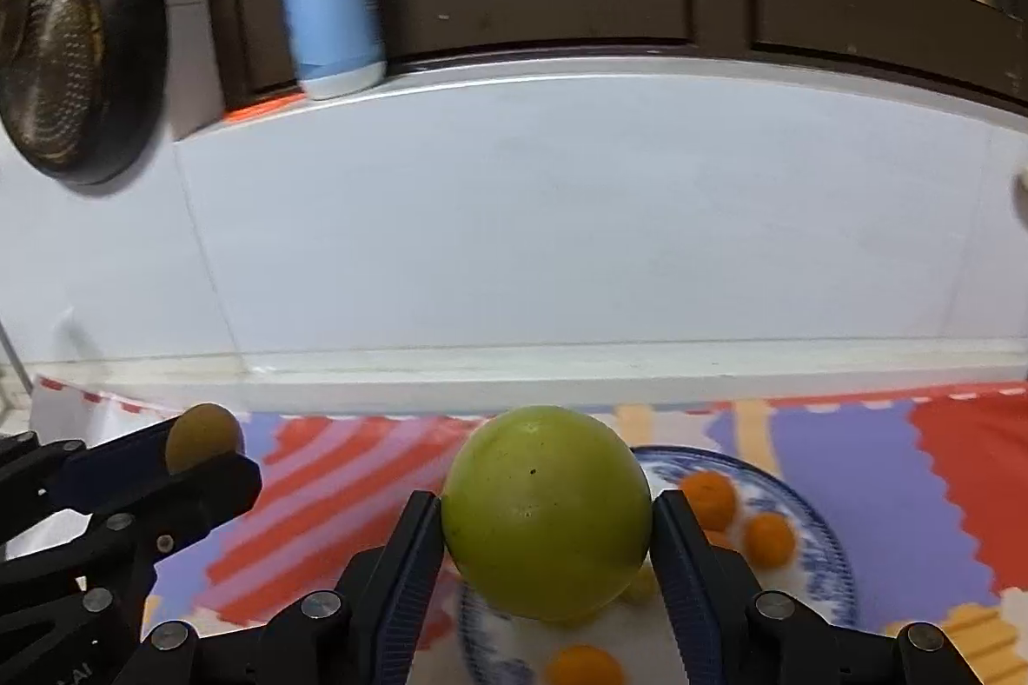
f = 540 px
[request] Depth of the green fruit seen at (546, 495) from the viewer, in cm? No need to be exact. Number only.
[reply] 9
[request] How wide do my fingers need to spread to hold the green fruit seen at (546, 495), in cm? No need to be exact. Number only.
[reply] 4
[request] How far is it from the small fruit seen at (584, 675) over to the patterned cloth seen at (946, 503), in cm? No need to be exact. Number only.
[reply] 28
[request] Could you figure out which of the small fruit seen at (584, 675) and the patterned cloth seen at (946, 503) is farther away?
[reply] patterned cloth
